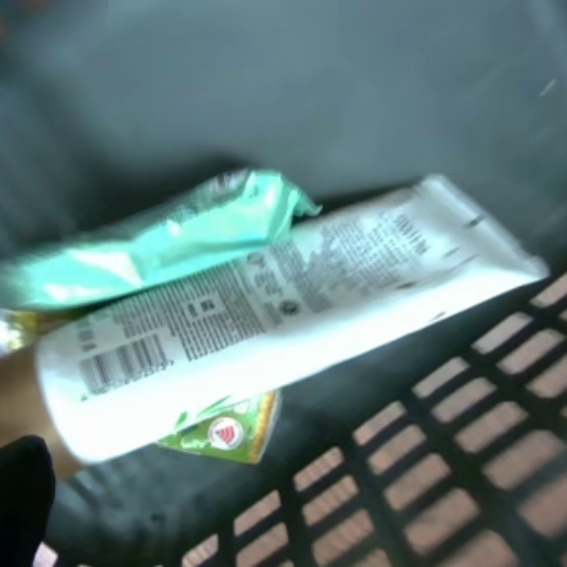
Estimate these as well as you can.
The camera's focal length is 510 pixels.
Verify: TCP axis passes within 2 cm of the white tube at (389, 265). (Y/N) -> N.
